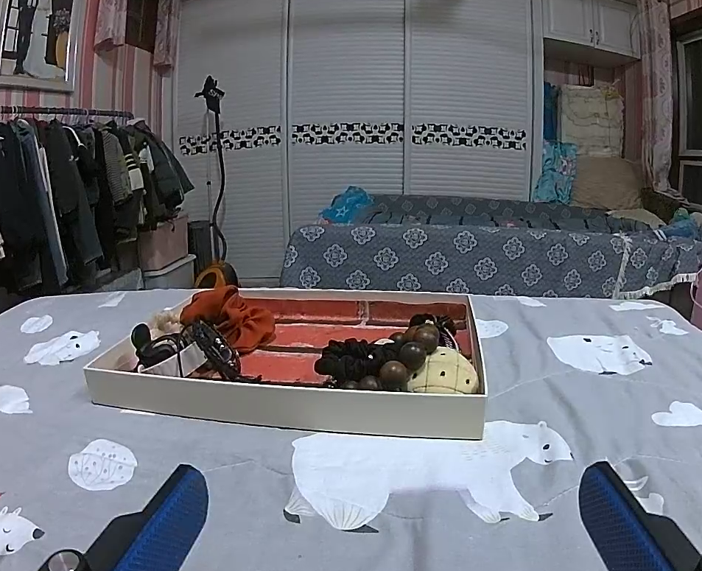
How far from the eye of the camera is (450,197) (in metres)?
3.39

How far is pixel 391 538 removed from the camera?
7.96 inches

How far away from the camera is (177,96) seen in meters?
3.48

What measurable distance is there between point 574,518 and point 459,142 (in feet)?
11.45

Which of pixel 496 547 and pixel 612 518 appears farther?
pixel 496 547

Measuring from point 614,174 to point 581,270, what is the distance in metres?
2.28

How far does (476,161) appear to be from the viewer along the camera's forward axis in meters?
3.40

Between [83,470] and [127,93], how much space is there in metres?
3.44

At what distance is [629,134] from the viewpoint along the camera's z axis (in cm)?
320.5

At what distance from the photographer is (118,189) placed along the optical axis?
2.10 m

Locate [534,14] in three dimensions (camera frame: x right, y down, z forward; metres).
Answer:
(1.405, -2.257, 3.003)

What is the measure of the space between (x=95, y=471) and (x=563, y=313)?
0.52 metres

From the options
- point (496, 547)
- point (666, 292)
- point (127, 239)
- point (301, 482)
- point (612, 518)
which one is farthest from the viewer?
point (127, 239)

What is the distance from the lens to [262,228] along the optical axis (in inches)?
144.78

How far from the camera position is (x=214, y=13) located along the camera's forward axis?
325.6 cm

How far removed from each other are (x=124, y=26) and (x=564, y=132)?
3.41 m

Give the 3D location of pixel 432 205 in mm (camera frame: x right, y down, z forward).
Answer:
(588, -589, 3264)

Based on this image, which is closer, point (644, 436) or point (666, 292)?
point (644, 436)

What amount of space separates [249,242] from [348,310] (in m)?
3.31

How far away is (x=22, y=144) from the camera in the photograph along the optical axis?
1441mm

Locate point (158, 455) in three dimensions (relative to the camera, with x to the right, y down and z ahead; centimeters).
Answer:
(-13.5, 11.2, 27.7)

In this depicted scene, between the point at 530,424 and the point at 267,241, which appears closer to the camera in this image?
the point at 530,424

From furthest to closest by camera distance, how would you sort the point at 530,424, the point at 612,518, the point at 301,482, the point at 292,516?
the point at 530,424 → the point at 301,482 → the point at 292,516 → the point at 612,518
